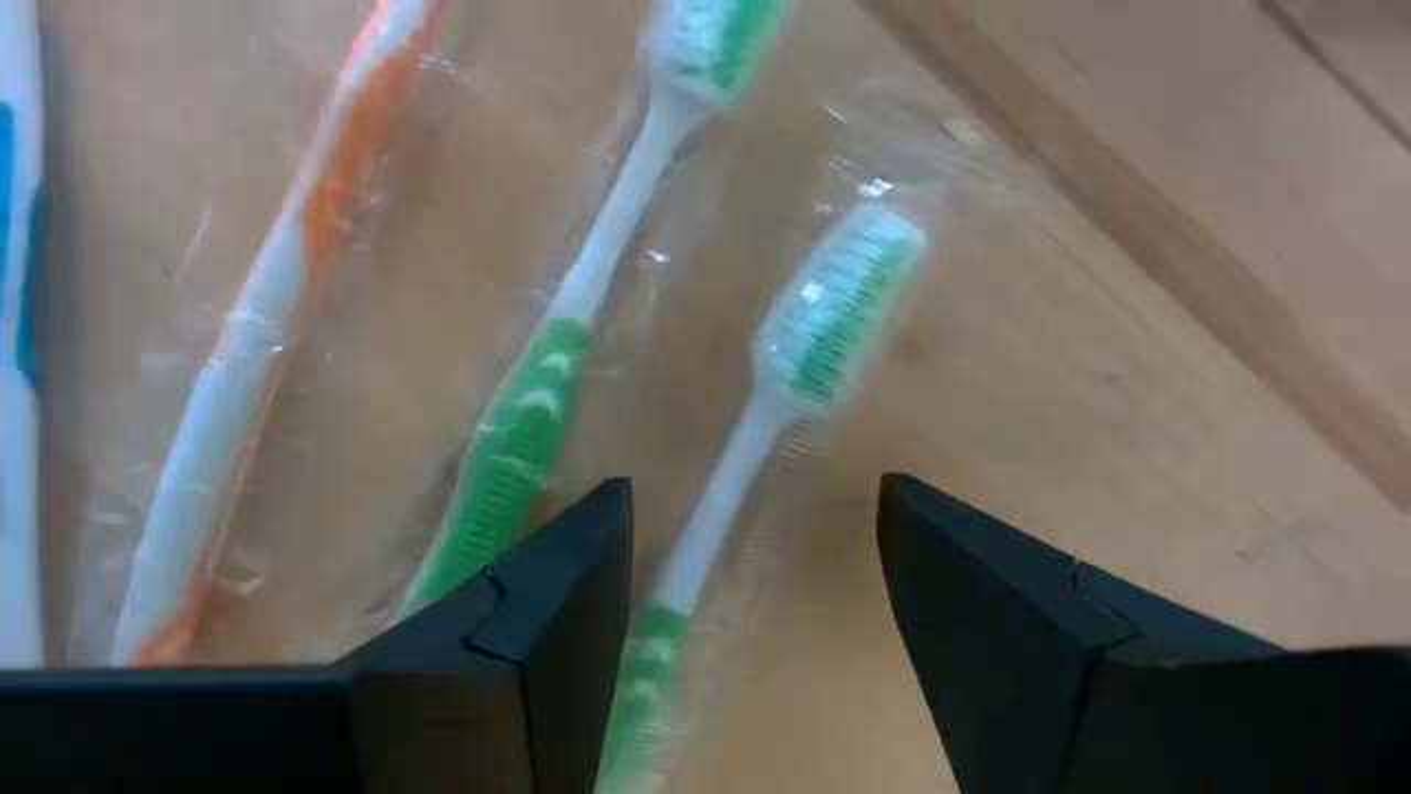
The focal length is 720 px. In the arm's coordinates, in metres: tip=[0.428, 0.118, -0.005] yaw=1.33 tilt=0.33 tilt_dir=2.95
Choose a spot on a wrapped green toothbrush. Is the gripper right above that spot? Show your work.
Wrapped green toothbrush: pixel (827, 331)
Spot straight below the gripper: (770, 511)
Offset right in the image ~ 0.009 m
Offset up in the image ~ 0.027 m
Image right, in the arm's axes = (cos(yaw), sin(yaw)) = (cos(1.33), sin(1.33)) = (0.238, 0.971)
Image up, in the arm's axes = (-sin(yaw), cos(yaw)) = (-0.971, 0.238)
Move = offset right * image right + offset up * image up = 0.009 * (0.238, 0.971) + 0.027 * (-0.971, 0.238) = (-0.024, 0.015) m
New position = tip + move = (0.428, 0.118) + (-0.024, 0.015) = (0.404, 0.133) m
Length of the move = sqrt((-0.024)**2 + 0.015**2) = 0.028 m
Lined up (within 0.02 m)? 0.028 >= 0.02, so no
